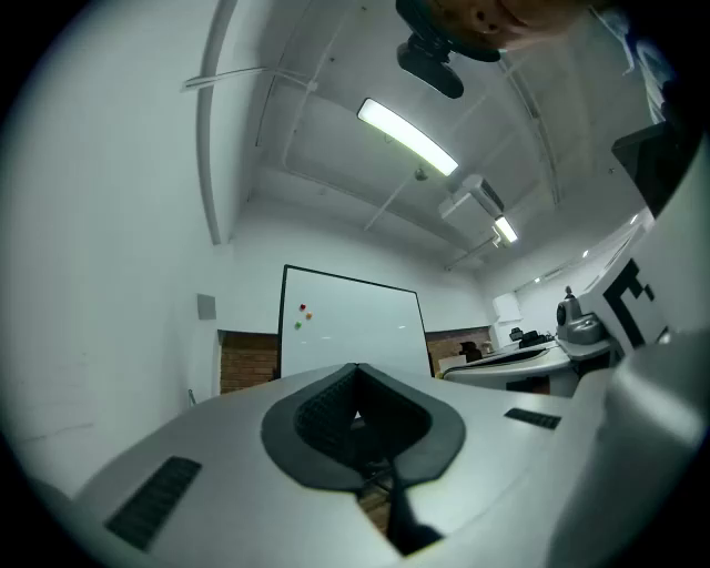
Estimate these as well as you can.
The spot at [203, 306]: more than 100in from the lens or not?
No
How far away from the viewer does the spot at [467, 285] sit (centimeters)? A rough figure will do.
About 389cm
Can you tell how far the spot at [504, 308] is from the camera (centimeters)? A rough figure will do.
About 374cm
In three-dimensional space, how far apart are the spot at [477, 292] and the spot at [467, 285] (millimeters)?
About 607mm
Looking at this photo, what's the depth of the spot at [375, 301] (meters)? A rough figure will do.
About 1.21m
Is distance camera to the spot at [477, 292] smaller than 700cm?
Yes
